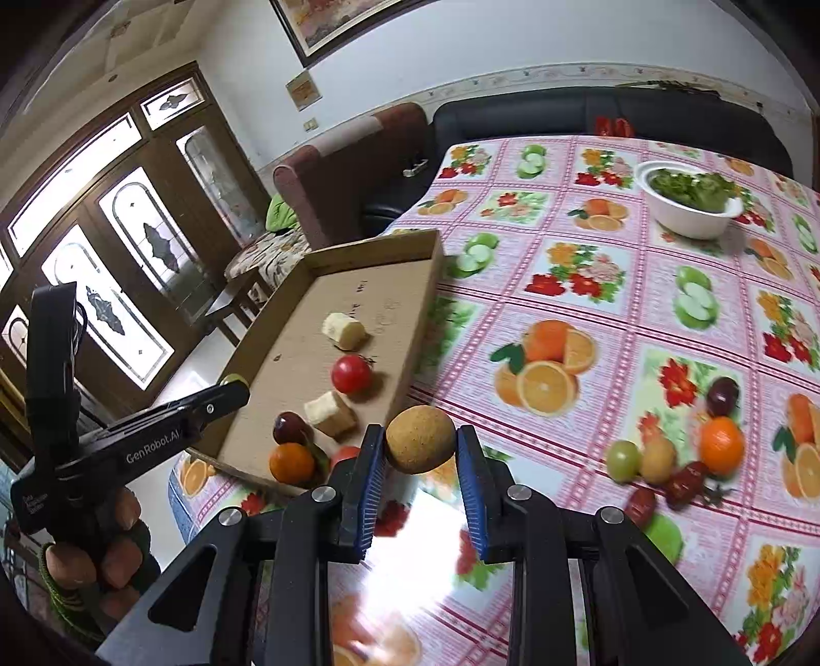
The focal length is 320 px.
please estimate depth for the cardboard tray @ <383, 281>
Use centimetres.
36.6 centimetres
Which object lies further away from the lens, the red tomato @ <351, 375> or the tan round fruit @ <423, 433>?
the red tomato
How wide is the red tomato @ <351, 375> from the gripper's point of view? Use centimetres.
3.4 centimetres
What's the actual width across the tan round fruit @ <423, 433>? Use centimetres.
2.6 centimetres
